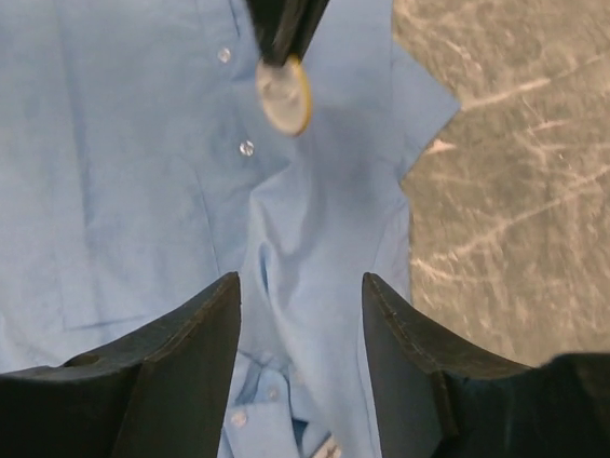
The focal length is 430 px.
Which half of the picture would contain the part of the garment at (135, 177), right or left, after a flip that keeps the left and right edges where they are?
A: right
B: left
B

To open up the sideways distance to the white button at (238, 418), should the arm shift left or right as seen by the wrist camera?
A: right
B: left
A

